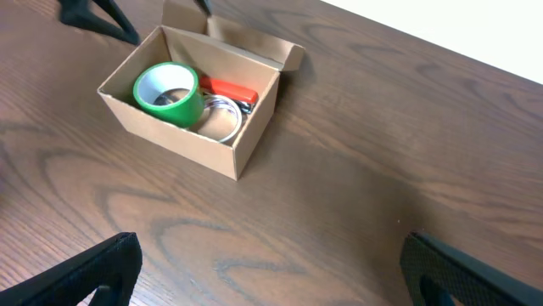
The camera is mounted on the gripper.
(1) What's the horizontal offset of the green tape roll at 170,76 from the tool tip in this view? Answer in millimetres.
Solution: Left by 146 mm.
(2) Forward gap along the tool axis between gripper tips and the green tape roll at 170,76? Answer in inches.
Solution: Approx. 13.3 in.
